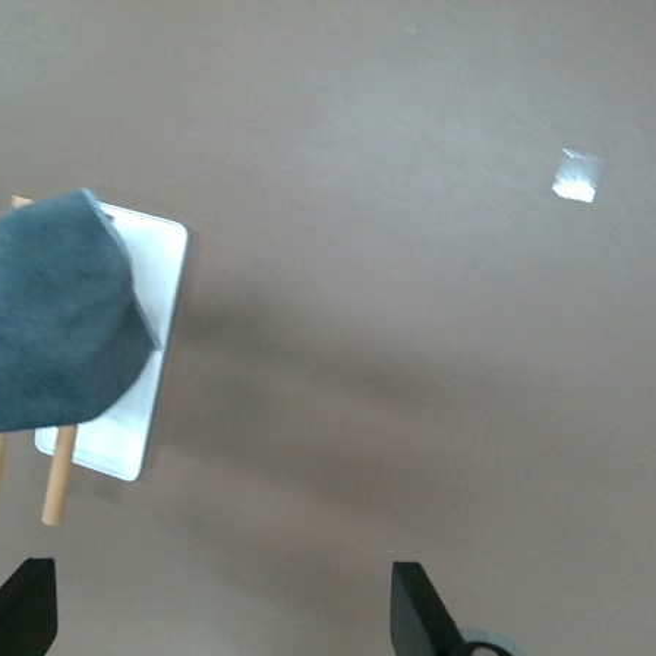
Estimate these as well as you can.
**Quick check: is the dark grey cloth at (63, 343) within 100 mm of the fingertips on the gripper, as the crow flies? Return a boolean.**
False

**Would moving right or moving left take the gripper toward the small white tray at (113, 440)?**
left

